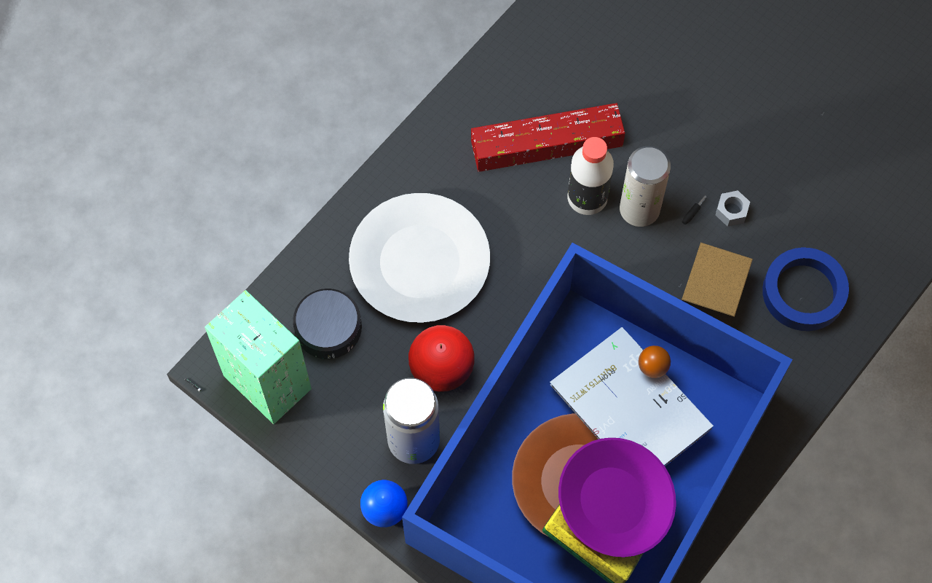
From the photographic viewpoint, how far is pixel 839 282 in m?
2.18

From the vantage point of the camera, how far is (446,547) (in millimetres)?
1970

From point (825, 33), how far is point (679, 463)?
654mm

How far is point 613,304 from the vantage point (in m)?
2.16

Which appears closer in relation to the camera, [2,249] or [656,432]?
[656,432]

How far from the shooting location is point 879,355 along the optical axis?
10.101 ft

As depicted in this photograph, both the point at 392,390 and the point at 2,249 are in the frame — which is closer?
the point at 392,390

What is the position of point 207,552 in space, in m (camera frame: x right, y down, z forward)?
(-0.445, 0.448, 2.941)

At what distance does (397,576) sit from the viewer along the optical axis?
292.4 centimetres

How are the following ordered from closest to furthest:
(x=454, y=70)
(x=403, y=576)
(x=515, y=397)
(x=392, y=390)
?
(x=392, y=390) < (x=515, y=397) < (x=454, y=70) < (x=403, y=576)

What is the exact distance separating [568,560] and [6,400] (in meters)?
1.37

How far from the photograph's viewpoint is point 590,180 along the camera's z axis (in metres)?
2.15

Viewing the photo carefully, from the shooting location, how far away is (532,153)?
224.4 centimetres

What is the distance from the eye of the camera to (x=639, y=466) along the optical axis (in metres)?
2.04

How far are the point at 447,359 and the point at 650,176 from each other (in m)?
0.34

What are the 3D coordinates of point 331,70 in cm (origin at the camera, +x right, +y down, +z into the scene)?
(-25.9, -42.7, 330.4)

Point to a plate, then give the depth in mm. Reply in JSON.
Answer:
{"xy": [419, 257], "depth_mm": 2212}

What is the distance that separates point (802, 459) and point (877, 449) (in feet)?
0.44
